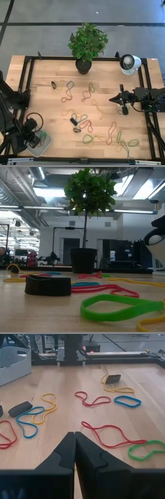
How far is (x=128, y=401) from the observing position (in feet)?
1.369

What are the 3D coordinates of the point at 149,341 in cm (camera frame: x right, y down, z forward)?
(198.6, -226.1, 474.9)

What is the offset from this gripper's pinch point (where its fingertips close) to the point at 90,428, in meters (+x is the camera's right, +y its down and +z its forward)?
(0.021, 0.009, 0.210)

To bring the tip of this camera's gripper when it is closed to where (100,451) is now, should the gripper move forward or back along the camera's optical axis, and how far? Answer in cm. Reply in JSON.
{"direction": "back", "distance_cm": 3.3}

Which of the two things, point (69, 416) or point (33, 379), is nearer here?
point (69, 416)

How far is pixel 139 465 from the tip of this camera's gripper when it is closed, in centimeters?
18.7

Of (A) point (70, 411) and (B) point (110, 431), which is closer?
(B) point (110, 431)

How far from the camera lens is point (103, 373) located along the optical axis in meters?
0.579

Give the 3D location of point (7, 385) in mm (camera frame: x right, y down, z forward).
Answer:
(-249, -105, 464)

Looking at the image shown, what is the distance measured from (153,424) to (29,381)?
1.294 feet

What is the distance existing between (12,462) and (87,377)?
397 mm

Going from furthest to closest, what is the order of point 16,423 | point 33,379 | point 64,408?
point 33,379, point 64,408, point 16,423

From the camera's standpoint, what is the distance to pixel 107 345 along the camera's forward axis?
4.056 m

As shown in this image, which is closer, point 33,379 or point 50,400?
point 50,400

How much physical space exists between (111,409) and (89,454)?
32.1 centimetres

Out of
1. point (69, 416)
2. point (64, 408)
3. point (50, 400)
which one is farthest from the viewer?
point (50, 400)

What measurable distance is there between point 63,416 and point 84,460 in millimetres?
275

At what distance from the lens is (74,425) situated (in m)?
0.323

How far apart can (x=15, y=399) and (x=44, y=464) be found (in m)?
0.383

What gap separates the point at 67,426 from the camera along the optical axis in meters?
0.320

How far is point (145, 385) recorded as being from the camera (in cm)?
50.4

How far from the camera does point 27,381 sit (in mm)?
494

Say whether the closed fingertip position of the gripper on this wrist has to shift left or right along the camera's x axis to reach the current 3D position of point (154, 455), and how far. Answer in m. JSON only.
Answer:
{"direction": "right", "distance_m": 0.129}

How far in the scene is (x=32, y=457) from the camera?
249mm

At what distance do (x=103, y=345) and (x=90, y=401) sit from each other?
406.6 centimetres

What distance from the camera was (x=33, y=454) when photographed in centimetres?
25.4

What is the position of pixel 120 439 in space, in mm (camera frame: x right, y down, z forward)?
(72, 45, 301)
